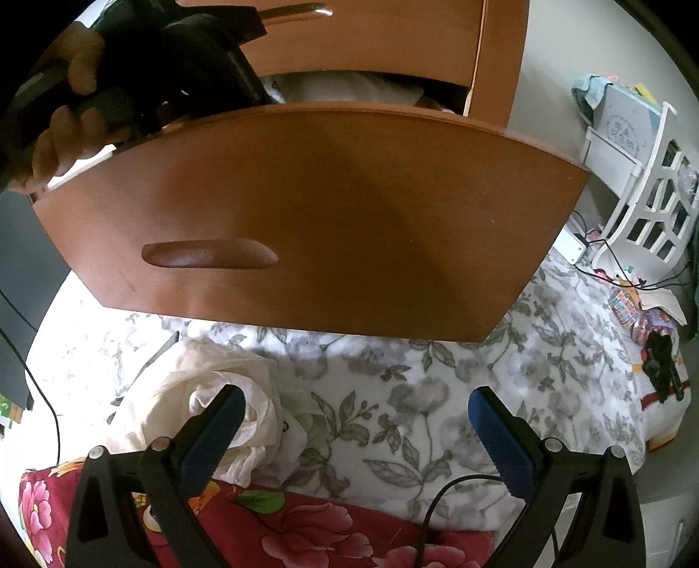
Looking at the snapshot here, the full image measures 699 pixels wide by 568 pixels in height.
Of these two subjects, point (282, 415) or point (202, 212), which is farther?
point (282, 415)

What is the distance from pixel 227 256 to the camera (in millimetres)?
135

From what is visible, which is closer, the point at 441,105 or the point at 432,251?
the point at 432,251

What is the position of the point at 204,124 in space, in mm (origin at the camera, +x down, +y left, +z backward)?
(-71, 58, -74)

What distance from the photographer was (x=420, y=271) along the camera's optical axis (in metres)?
0.133

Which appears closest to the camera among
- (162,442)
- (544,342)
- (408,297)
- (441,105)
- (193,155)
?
(162,442)

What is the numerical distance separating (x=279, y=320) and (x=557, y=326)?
0.406 m

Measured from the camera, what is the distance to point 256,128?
7.8cm

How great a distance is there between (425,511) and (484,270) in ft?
0.690

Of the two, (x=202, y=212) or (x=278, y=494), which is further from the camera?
(x=278, y=494)

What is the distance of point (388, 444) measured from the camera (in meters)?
0.249

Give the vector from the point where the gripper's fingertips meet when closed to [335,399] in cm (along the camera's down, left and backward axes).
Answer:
(6.3, 2.1, -14.8)

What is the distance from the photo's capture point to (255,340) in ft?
1.022

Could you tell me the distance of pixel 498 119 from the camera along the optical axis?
0.200 meters

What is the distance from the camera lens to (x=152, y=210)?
10.7 cm

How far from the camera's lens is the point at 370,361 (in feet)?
0.998

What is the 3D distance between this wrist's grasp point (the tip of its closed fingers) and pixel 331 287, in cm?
5.3

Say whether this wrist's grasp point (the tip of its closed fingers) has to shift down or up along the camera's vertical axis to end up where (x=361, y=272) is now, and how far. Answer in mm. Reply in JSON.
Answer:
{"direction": "up", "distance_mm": 54}

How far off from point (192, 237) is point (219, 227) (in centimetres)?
2.1

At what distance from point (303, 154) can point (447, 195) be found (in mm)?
58

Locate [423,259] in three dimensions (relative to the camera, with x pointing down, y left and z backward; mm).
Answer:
(-23, -34, -126)

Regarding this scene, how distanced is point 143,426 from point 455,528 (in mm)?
271

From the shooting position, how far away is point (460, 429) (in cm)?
25.6

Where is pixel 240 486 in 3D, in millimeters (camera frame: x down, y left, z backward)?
(128, 82, -149)

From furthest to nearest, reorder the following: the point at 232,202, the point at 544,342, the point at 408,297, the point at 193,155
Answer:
the point at 544,342, the point at 408,297, the point at 232,202, the point at 193,155

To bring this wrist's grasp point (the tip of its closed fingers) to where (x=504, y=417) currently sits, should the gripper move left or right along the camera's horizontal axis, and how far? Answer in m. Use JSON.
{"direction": "right", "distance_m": 0.052}

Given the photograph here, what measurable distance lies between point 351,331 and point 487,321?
93mm
